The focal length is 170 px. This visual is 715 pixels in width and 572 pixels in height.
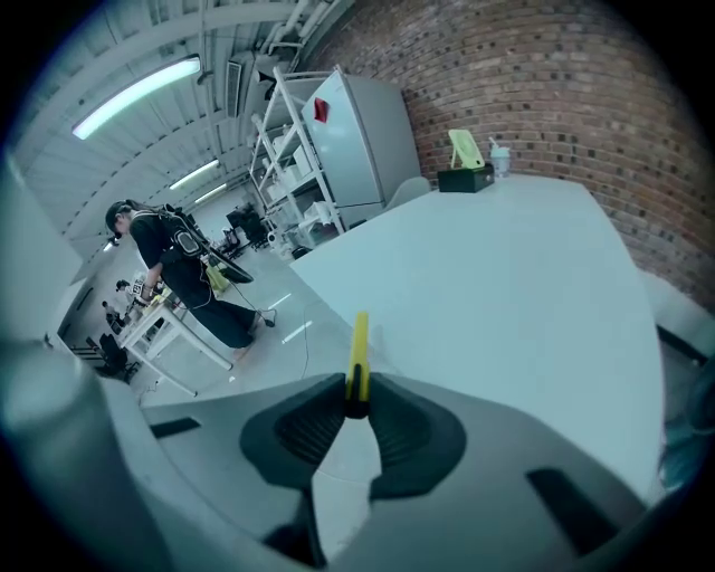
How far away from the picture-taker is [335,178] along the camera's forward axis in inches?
44.89

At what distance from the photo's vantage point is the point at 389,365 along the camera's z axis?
0.141 m

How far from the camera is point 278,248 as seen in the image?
11.708 feet

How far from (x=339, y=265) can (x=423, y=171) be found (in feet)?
4.553

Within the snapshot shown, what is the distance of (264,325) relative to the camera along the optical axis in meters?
1.551

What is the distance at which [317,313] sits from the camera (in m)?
1.450

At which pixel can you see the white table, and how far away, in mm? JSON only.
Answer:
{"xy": [504, 279], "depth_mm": 170}

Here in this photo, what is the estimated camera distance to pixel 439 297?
18.4 cm

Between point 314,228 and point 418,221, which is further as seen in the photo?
point 314,228

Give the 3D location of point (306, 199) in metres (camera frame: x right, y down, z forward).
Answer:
(-0.703, -1.192, 2.048)

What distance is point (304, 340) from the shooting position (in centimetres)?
123.9

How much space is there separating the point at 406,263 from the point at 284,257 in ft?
10.039

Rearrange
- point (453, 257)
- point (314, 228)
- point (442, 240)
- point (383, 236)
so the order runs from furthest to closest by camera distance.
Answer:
point (314, 228) > point (383, 236) > point (442, 240) > point (453, 257)

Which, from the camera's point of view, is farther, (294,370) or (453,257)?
(294,370)

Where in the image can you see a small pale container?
(499, 160)

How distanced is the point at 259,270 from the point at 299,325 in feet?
7.521

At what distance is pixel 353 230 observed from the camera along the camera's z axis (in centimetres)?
45.6

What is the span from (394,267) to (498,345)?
175 millimetres

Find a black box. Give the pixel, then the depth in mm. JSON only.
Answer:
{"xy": [467, 179], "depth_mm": 447}

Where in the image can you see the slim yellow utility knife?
[360, 350]

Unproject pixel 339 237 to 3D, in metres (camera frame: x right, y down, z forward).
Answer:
(-0.056, -0.140, 0.446)
